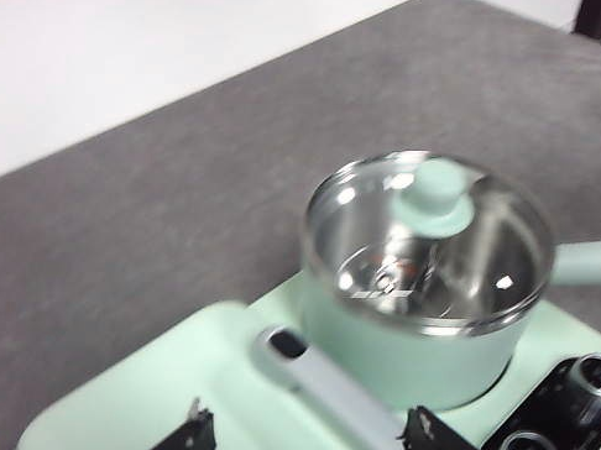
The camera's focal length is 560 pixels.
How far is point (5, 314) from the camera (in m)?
0.494
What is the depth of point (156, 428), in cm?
32.4
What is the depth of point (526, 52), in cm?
82.7
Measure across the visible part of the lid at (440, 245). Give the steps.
Physical size ≈ 15.3 cm
Edge pixels: (310, 205), (547, 278)
Size in pixels = √((547 − 310)² + (278 − 205)²) = 248 px
